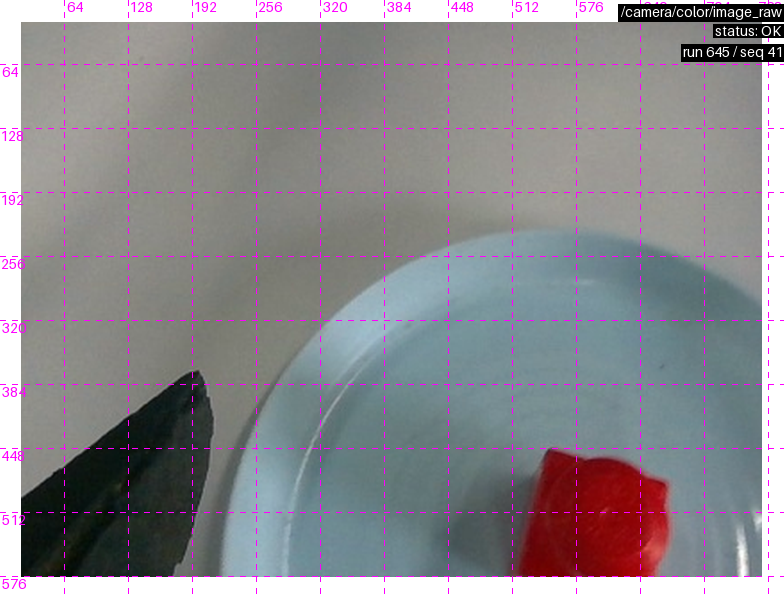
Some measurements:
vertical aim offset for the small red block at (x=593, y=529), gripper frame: 61mm down.
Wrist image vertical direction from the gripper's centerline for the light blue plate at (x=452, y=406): Down.
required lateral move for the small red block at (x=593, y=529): Right.
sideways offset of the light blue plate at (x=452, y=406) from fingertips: 8mm to the left.
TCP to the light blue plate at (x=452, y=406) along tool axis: 86mm.
